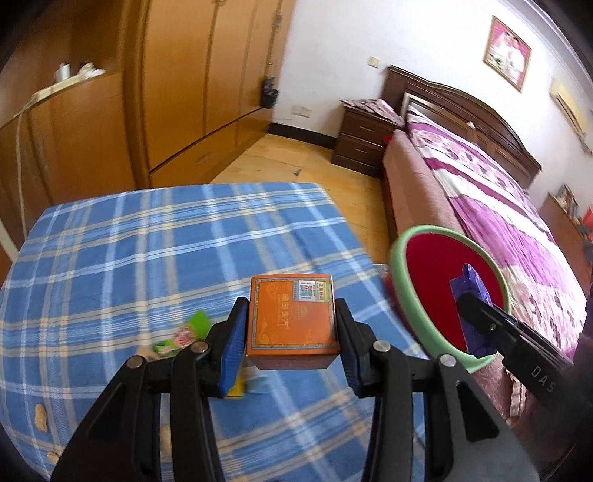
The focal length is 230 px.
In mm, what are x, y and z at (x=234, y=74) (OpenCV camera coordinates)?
(-324, -940, 964)

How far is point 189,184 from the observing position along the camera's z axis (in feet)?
3.371

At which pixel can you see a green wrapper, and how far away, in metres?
(184, 334), 0.180 metres

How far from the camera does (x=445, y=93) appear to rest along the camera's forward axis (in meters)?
1.323

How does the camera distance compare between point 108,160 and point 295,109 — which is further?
point 295,109

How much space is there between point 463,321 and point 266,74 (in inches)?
71.67

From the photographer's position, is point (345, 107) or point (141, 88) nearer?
point (141, 88)

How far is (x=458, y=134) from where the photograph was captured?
1.451m

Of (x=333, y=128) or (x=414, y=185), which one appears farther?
(x=333, y=128)

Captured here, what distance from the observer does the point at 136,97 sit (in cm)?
48.1

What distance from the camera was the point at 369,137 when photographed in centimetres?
156.6

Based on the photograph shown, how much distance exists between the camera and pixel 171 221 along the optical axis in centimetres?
28.0

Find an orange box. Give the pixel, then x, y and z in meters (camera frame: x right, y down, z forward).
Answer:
(293,317), at (0.000, 0.033, 0.102)

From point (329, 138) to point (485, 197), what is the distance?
4.955 ft

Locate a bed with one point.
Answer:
(500, 208)

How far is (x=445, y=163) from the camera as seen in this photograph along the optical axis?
105.4 centimetres

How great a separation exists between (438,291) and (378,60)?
77.29 inches

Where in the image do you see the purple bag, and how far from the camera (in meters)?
(472, 282), 0.130 meters

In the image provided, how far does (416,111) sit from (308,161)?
1.022 meters

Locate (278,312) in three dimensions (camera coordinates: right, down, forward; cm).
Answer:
(-0.7, 3.1, 10.4)

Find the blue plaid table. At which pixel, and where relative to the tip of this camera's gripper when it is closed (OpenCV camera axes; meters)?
(148,252), offset (-0.176, -0.026, 0.107)

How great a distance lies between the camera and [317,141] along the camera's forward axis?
2.018 m
